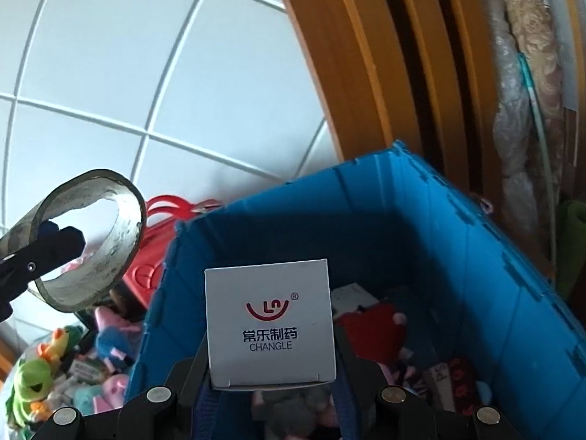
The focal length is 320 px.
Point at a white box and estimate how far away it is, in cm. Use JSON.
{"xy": [270, 326], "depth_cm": 8.9}
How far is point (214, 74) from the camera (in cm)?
69.6
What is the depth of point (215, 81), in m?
0.706
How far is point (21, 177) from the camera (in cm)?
71.5
